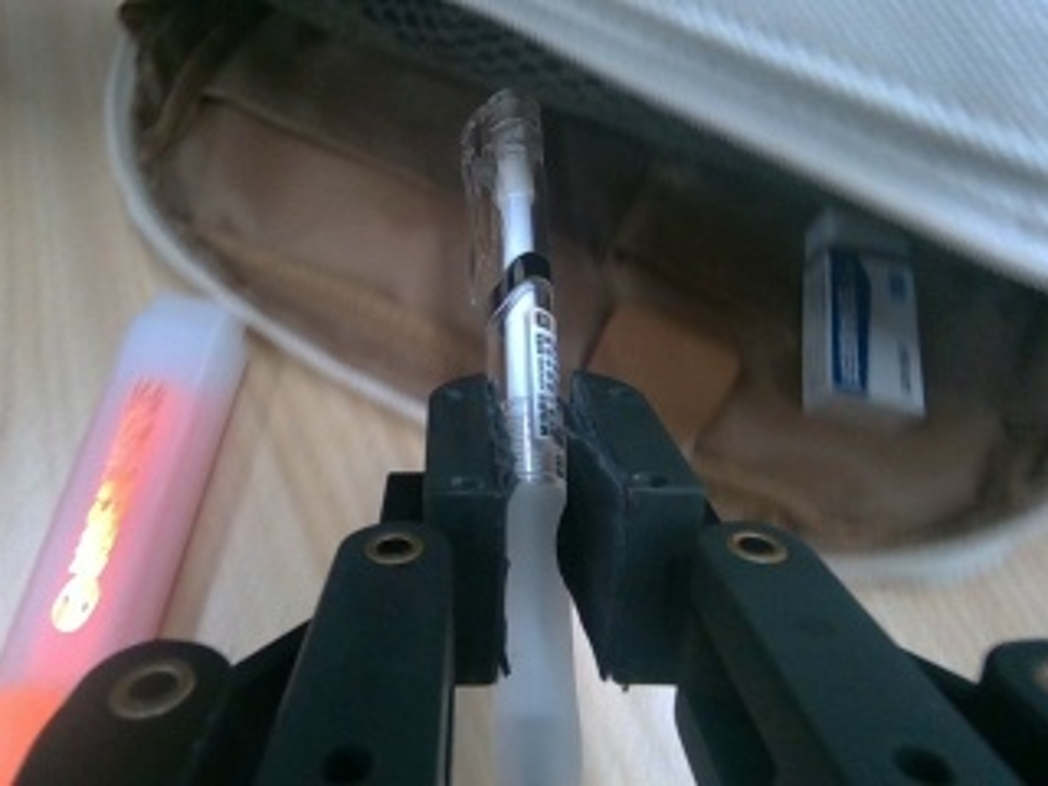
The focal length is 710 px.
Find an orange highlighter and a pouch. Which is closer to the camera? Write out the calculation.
Orange highlighter: pixel (93, 600), depth ≈ 12.7 cm
Pouch: pixel (293, 106), depth ≈ 17.0 cm
Depths: 12.7 < 17.0
Closer: orange highlighter
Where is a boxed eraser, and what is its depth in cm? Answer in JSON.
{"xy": [859, 368], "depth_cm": 12.8}
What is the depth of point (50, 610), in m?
0.13
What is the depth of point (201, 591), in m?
0.14
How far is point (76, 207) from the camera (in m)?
0.18
